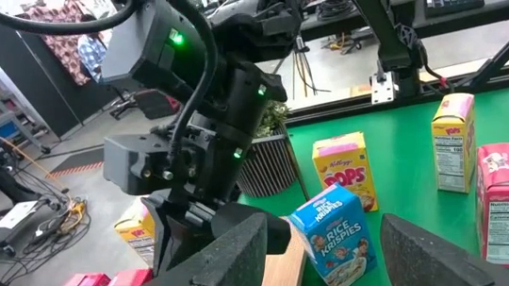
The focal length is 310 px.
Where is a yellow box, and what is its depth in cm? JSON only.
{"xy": [454, 117], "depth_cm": 38.5}
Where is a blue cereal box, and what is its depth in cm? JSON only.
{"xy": [328, 220], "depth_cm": 32.2}
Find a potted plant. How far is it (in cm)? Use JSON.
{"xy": [270, 171], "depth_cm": 55.1}
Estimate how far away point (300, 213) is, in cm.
33.2
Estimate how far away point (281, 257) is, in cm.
39.6
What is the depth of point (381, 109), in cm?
71.1
